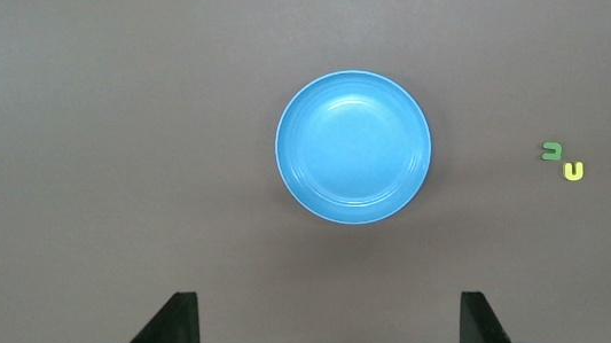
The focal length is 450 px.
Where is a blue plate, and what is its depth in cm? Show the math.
Pixel: (353, 148)
Edge pixels: (275, 147), (431, 147)
Size in the image = 431 - 275 = 156 px
Actual size ≈ 19.8 cm
Distance = focal length · actual size / size in the image = 450 · 19.8 / 156 = 57.1 cm
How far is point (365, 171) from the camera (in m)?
0.58
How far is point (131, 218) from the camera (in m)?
0.61
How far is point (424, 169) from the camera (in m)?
0.56
